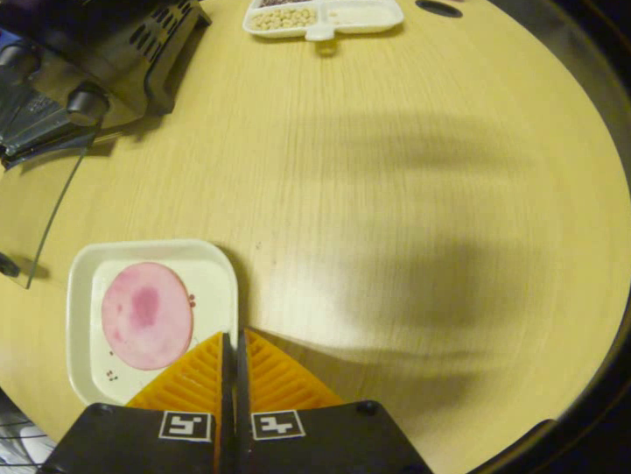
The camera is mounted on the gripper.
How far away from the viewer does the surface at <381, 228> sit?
Estimated at 6 inches.
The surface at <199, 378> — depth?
It's 4 inches away.
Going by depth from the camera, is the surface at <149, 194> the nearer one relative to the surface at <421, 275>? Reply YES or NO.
NO
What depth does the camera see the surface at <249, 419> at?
Roughly 3 inches from the viewpoint.
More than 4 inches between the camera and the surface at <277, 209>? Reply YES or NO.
YES
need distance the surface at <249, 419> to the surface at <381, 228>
Just about 5 inches.
